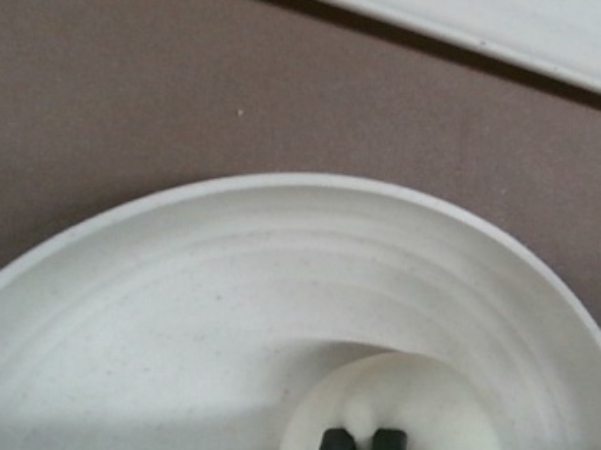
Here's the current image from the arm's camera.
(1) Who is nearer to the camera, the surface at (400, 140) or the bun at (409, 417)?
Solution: bun at (409, 417)
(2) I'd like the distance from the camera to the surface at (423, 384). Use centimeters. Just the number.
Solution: 16.2
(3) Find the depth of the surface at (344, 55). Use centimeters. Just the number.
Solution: 18.0
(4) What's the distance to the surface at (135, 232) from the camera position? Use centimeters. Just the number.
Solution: 15.2
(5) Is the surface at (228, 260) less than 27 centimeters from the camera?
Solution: yes
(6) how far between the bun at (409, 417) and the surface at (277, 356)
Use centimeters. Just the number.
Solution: 3.8
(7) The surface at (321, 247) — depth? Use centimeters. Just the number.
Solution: 16.7
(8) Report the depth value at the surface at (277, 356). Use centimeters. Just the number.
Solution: 17.6
